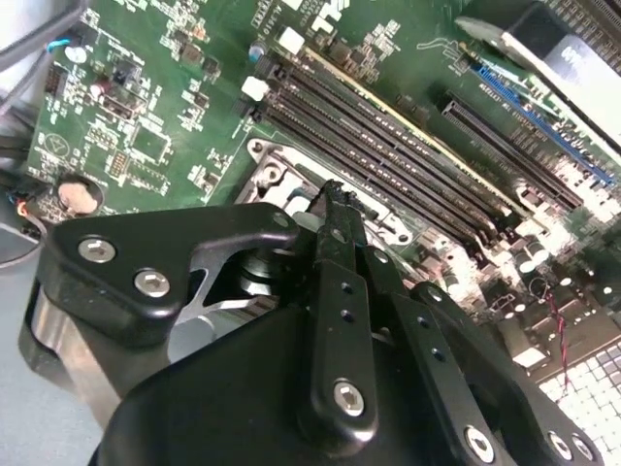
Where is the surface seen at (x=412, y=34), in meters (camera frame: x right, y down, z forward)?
(0.043, -0.081, 0.157)

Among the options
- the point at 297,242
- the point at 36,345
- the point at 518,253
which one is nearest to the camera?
the point at 36,345

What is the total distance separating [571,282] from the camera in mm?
222

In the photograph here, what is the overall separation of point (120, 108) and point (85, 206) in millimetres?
67

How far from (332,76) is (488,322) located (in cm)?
18.6

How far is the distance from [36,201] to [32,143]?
0.099 ft

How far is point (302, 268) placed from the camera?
0.114m

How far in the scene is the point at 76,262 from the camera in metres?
0.066

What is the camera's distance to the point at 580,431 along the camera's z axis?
0.083 m

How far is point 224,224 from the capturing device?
9.7 centimetres

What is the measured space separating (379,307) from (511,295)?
158 millimetres

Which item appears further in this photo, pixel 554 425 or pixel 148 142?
pixel 148 142

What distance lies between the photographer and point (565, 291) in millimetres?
221

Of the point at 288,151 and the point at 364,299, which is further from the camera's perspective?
the point at 288,151

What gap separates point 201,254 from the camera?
87 millimetres

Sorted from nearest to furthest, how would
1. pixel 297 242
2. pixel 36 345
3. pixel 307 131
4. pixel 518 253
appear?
pixel 36 345 < pixel 297 242 < pixel 307 131 < pixel 518 253

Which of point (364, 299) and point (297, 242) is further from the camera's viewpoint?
point (297, 242)

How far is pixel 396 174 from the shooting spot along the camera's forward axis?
7.50 inches

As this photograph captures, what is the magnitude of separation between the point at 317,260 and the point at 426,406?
45 mm

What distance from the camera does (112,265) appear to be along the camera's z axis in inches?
2.73

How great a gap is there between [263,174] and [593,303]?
202 millimetres

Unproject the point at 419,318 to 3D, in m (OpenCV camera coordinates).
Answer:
(0.027, 0.021, 0.093)

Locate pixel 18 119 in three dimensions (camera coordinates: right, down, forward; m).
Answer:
(-0.152, -0.058, 0.200)
